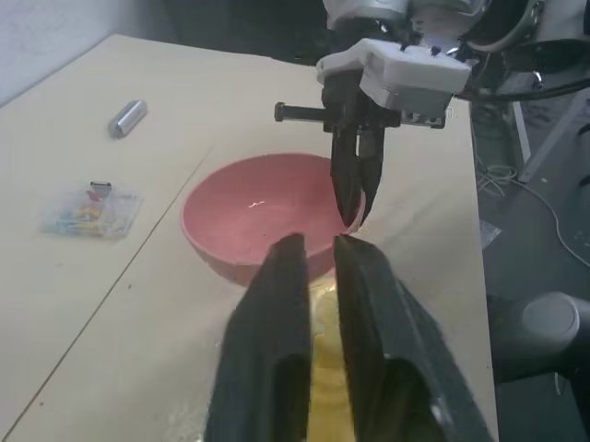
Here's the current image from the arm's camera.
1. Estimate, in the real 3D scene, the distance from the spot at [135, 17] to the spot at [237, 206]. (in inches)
33.0 inches
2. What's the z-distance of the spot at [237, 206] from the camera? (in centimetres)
28.6 centimetres
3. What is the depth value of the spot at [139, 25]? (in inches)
35.1 inches
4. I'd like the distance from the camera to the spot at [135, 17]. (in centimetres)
87.6 centimetres
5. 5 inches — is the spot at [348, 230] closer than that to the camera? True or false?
False
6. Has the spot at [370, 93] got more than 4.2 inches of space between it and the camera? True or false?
True
